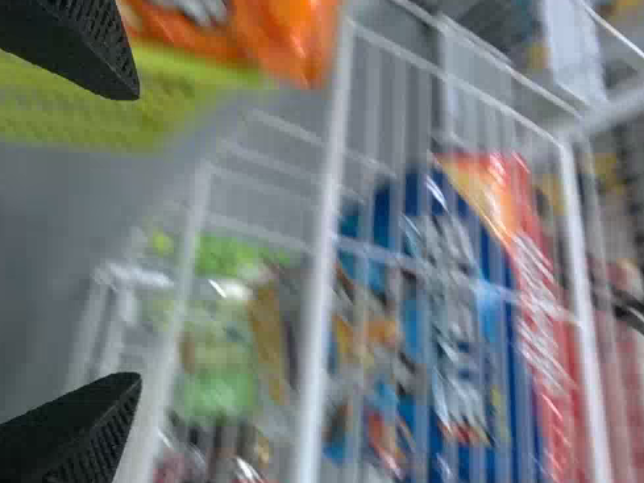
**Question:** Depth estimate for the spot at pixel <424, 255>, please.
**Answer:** approximately 42.9 cm

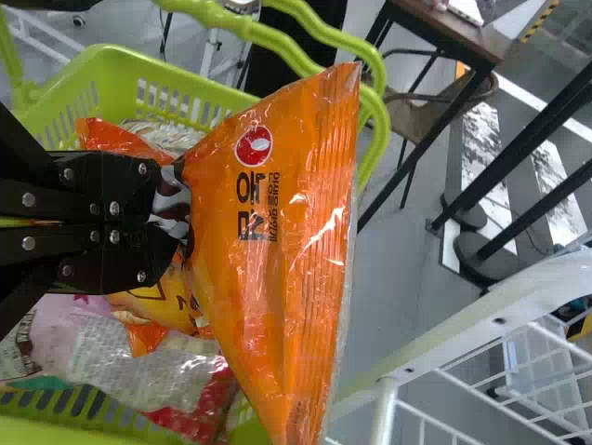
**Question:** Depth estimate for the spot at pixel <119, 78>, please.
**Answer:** approximately 38.2 cm

